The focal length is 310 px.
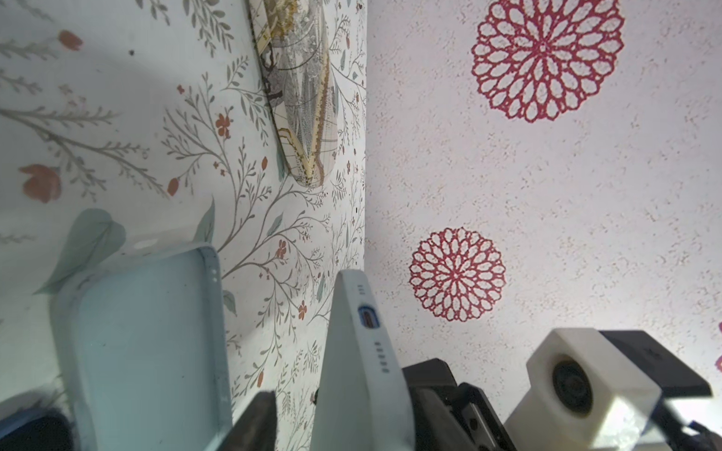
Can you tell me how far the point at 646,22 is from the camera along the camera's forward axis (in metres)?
0.460

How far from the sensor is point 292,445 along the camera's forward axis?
265mm

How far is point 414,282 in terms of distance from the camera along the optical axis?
0.607 metres

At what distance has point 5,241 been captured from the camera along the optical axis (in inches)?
3.34

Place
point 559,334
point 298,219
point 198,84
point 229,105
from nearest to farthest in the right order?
point 559,334, point 198,84, point 229,105, point 298,219

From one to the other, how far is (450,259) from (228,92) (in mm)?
491

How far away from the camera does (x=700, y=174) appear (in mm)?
470

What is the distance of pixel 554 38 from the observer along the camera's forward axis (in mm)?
492

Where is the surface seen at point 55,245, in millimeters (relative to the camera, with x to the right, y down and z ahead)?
(-99, 6, 96)

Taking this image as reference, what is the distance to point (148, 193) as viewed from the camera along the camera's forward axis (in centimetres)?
12.8

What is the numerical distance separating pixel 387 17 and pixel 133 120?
537 mm

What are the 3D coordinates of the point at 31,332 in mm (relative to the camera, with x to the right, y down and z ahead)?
(-101, 31, 91)

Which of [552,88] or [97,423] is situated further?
[552,88]

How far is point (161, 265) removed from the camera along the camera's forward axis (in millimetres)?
134

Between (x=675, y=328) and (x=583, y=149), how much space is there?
301 millimetres

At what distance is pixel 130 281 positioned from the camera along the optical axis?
121mm

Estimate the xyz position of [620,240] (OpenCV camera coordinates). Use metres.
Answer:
(0.410, 0.022, 0.509)

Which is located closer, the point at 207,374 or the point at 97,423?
the point at 97,423

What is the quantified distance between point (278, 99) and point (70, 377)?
6.87 inches

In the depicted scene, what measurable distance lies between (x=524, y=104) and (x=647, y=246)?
282mm

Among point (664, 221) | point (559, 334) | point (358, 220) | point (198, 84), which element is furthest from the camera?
point (664, 221)

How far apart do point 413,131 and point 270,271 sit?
0.423 m
